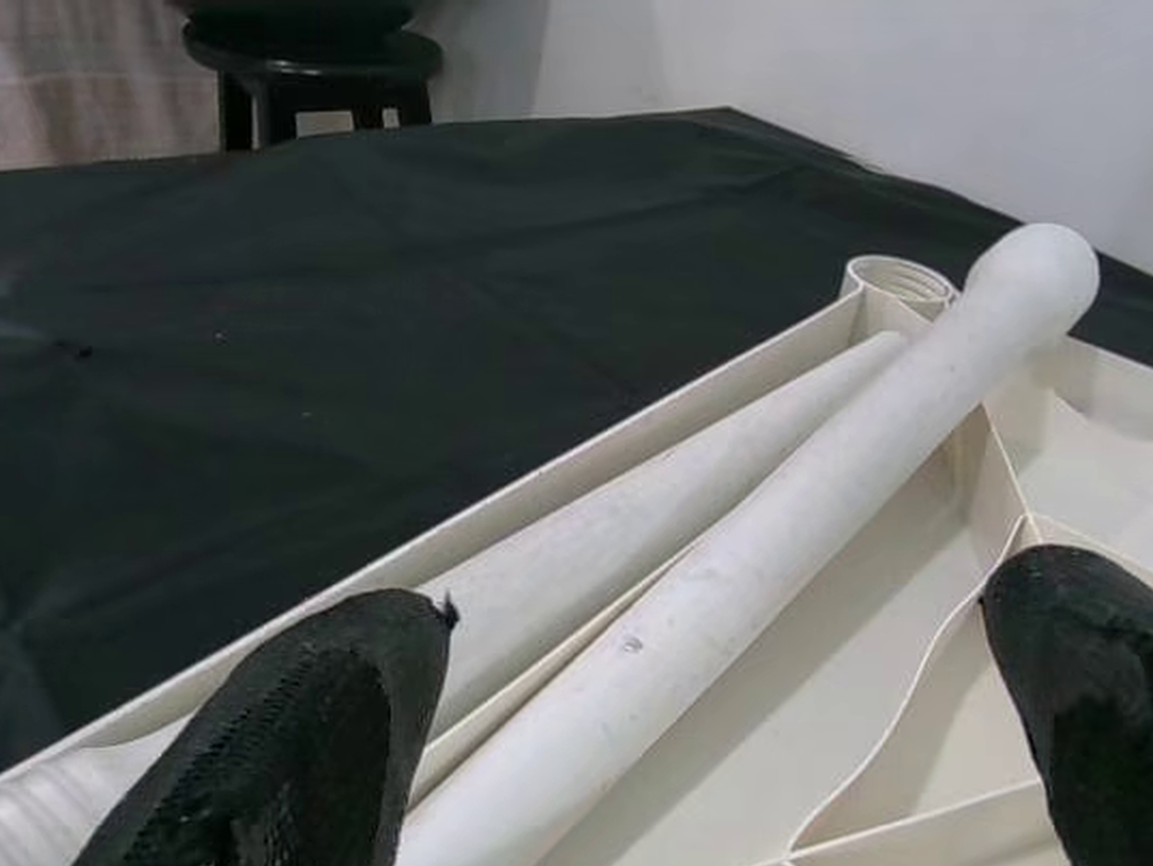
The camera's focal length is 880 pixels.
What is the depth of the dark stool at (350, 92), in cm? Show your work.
Physical size ≈ 22.6 cm
Endpoints: (219, 86), (429, 96)
Size in pixels = √((429 − 219)² + (96 − 86)²) = 210 px
Distance from the camera = focal length × physical size / size in pixels = 880 × 22.6 / 210 = 94.7 cm
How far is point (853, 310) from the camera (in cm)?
41.1
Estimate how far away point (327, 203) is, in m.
0.522
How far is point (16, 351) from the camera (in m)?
0.365
